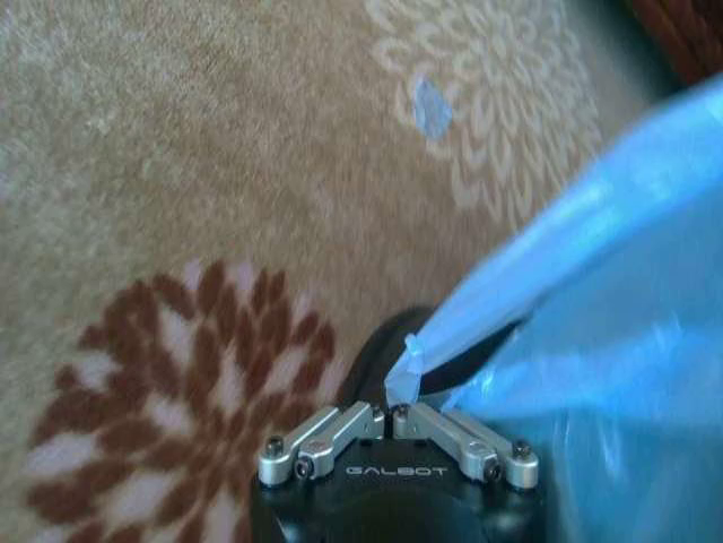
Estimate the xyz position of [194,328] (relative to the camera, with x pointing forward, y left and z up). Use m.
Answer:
(0.266, 0.125, -0.029)

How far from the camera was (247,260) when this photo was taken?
29.4 centimetres

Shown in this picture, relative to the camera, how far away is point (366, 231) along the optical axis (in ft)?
1.158

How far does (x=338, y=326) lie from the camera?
12.57 inches

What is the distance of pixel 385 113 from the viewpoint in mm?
395

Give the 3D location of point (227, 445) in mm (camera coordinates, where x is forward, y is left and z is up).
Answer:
(259, 99, -90)

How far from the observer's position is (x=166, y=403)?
0.247 meters

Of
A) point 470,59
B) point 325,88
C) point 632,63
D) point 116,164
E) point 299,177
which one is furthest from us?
point 632,63

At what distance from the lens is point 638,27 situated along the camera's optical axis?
2.577 ft

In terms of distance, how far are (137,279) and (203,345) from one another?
0.056 m

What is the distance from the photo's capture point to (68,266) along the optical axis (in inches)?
9.36

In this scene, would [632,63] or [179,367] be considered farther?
[632,63]

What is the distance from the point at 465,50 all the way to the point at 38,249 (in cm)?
47.0

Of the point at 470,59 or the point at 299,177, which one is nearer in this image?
the point at 299,177

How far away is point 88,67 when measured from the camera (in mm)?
269

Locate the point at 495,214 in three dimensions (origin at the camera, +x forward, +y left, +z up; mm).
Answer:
(443, -155, 55)

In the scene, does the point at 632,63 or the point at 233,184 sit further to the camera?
the point at 632,63

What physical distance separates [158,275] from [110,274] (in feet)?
0.095

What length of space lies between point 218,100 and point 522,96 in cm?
41.3

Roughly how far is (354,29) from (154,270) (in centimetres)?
27.8

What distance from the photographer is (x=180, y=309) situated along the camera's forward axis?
264 mm

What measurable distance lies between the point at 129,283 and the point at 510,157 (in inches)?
17.10

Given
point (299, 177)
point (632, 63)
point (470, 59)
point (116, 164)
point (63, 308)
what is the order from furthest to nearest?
1. point (632, 63)
2. point (470, 59)
3. point (299, 177)
4. point (116, 164)
5. point (63, 308)
